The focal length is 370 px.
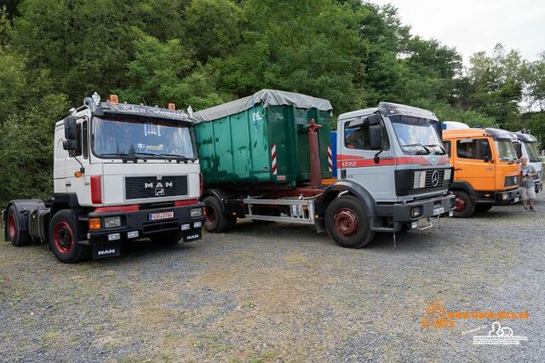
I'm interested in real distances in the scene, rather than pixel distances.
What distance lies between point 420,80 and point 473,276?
29265mm

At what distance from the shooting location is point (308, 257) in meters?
6.57

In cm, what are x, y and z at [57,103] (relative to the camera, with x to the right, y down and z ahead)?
(-797, -289, 1377)

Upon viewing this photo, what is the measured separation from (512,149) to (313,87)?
28.1 feet

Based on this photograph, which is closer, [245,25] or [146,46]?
[146,46]

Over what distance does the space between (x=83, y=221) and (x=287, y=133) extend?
4352mm

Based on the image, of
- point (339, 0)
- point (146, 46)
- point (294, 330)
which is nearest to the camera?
point (294, 330)

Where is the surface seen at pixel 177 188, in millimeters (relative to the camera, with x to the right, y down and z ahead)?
(-1752, 134, 6859)

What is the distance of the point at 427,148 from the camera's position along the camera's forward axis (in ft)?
23.1

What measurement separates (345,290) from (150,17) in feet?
60.7

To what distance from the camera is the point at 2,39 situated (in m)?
16.7

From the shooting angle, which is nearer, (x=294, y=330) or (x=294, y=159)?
(x=294, y=330)

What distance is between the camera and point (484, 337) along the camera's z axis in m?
3.47

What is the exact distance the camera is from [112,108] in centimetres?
624

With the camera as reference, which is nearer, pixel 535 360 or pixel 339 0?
pixel 535 360

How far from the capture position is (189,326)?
3.90 meters

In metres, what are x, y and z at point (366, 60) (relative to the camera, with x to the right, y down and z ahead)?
(6.87, -8.86, 27.14)

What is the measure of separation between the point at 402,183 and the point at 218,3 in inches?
747

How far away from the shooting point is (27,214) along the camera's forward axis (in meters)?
8.56

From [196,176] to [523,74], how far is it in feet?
160

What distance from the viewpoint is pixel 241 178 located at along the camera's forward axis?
28.7ft

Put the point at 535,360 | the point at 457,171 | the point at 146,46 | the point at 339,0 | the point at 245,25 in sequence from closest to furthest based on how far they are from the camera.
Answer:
the point at 535,360 < the point at 457,171 < the point at 146,46 < the point at 245,25 < the point at 339,0

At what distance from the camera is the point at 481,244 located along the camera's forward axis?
7.08m
